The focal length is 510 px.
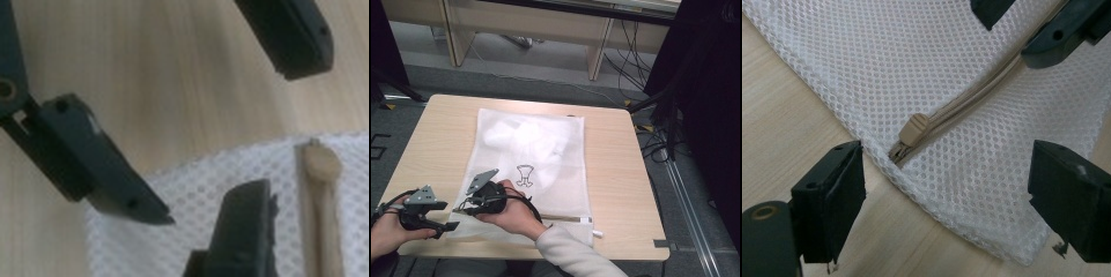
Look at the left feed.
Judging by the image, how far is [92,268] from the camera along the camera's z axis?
0.17 m

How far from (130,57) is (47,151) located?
0.313 feet

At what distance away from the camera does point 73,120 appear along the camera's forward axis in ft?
0.41

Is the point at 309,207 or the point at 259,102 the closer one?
the point at 309,207

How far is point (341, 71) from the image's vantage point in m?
0.19

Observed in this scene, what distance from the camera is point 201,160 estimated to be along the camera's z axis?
17.9 centimetres

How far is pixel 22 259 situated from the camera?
177 mm

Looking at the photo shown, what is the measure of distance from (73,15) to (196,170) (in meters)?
0.10

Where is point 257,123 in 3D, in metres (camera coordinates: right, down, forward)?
(0.027, -0.006, 0.187)

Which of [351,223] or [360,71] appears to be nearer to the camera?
[351,223]

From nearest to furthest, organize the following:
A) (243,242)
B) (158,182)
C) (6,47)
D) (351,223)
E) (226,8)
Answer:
(243,242) → (6,47) → (351,223) → (158,182) → (226,8)

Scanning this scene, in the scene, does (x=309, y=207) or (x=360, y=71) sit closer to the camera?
(x=309, y=207)

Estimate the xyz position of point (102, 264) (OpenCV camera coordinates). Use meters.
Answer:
(-0.026, 0.041, 0.169)

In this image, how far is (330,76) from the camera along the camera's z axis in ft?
0.63

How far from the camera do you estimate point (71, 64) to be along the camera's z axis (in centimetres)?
21.8

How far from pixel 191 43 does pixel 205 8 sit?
19 millimetres

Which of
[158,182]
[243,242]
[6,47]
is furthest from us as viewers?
[158,182]

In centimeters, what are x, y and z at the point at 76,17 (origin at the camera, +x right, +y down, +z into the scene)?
(-4.4, -5.0, 23.2)

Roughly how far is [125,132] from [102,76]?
2.9cm

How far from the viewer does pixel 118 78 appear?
0.21 metres

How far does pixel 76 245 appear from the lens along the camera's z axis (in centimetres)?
17.6

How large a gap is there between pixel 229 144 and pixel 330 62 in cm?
4.8
